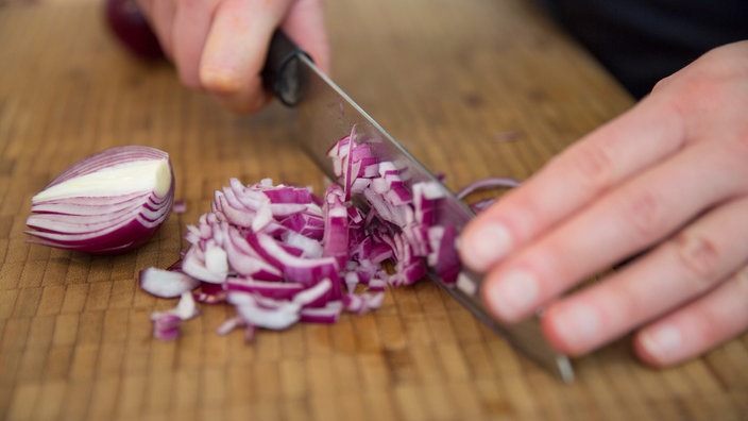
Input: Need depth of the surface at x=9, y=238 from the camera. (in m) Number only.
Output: 0.471
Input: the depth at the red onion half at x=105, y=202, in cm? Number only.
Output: 44.2
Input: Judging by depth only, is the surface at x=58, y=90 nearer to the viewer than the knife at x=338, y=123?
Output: No.
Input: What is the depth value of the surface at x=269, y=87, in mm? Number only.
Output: 536
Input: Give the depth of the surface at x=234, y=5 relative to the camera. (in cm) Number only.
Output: 50.5
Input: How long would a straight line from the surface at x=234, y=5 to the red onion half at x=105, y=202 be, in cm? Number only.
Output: 11.7
